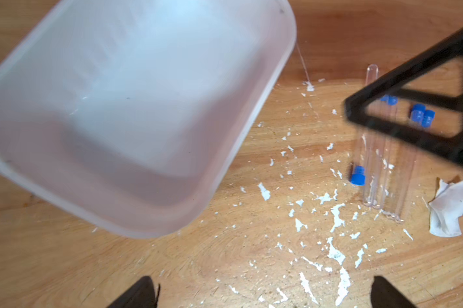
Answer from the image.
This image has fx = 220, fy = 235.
Q1. Want the white tissue closer to the image centre? Push it from which side, left or right?
A1. right

Q2. Scanning the image from left to right, would you reach the white tissue after or before the gripper?
A2. after

